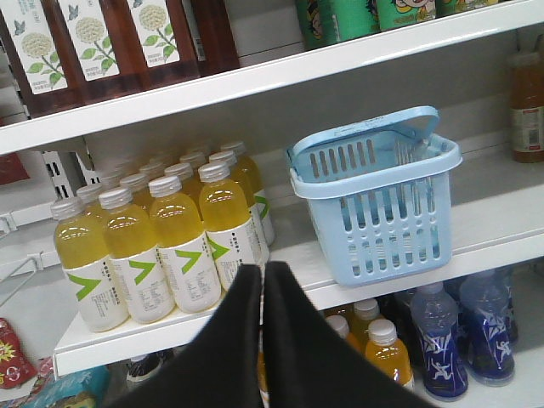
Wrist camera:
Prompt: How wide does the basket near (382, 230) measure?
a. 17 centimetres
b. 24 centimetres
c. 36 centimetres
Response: a. 17 centimetres

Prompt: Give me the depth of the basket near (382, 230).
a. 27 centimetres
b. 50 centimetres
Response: b. 50 centimetres

